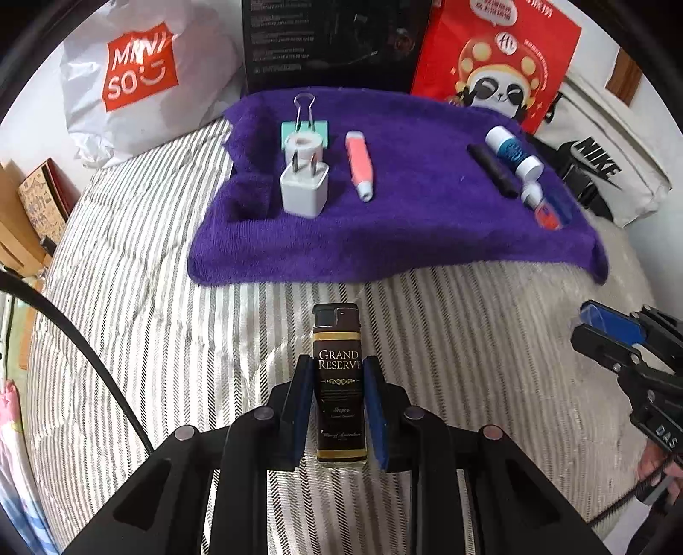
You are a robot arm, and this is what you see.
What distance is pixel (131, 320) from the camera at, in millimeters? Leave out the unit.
137
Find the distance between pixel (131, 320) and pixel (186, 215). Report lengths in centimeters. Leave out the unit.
9.1
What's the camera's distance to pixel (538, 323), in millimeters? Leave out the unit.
156
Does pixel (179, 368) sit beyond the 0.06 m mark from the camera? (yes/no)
yes
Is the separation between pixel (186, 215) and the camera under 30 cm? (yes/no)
yes
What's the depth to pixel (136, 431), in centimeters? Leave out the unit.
10.7
